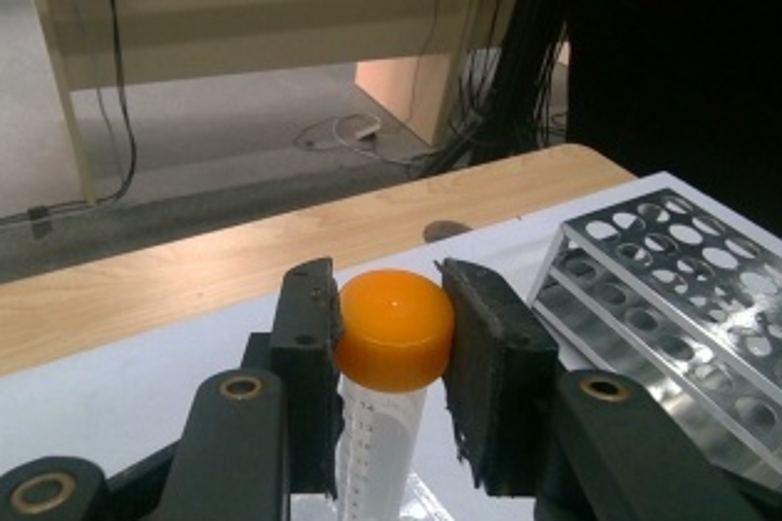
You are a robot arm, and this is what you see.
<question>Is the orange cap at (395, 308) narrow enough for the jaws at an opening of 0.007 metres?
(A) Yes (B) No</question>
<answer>(B)</answer>
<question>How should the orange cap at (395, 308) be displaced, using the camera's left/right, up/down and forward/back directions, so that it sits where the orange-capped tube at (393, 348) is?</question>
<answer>Left 0.001 metres, down 0.006 metres, back 0.004 metres</answer>
